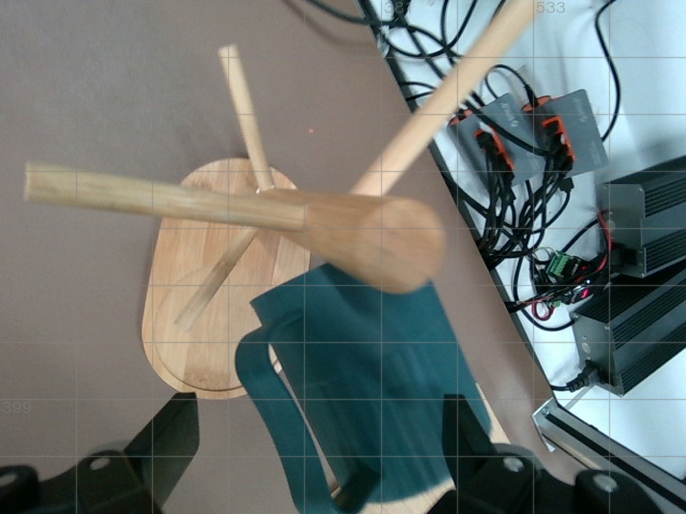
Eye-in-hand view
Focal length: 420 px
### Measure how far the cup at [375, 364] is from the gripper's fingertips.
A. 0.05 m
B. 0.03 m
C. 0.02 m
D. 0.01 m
B. 0.03 m

